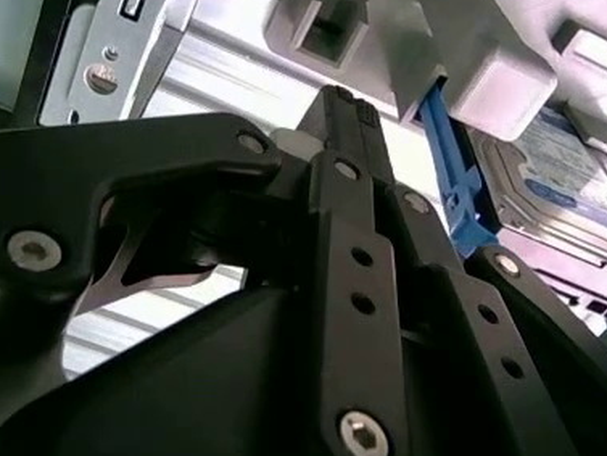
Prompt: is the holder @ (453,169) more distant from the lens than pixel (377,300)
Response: yes

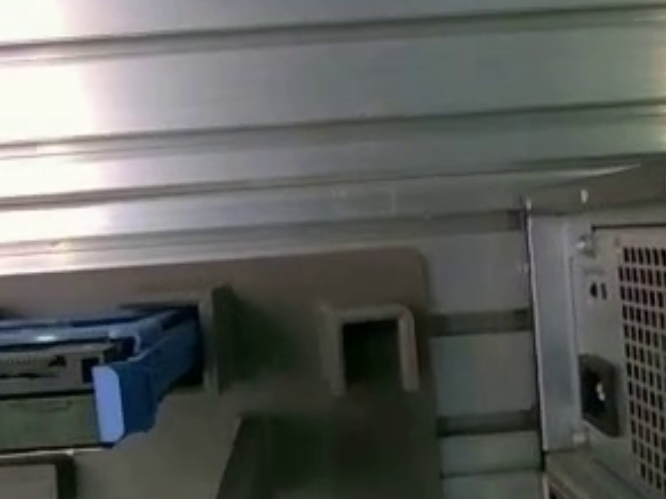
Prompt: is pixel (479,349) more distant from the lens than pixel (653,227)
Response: yes

